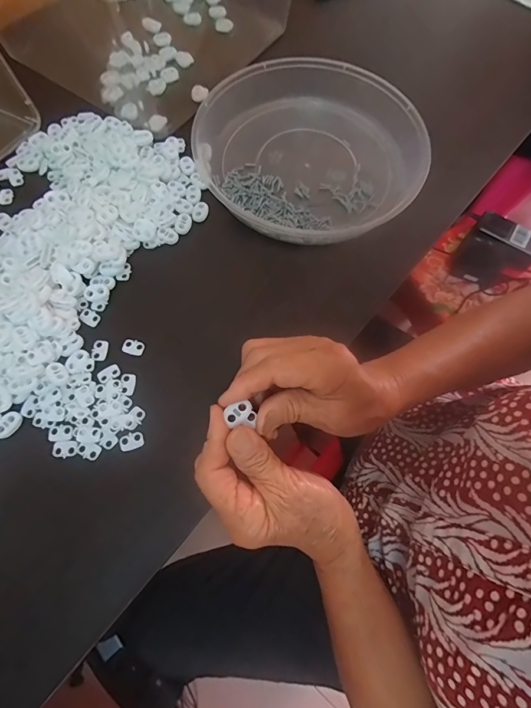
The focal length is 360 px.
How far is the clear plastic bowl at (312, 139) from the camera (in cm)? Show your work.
Edge pixels: (191, 150), (431, 150)
True size: about 25.0 cm
Size in pixels = 431 - 191 = 240 px
Depth = focal length * true size / size in pixels = 360 * 25.0 / 240 = 37.5 cm
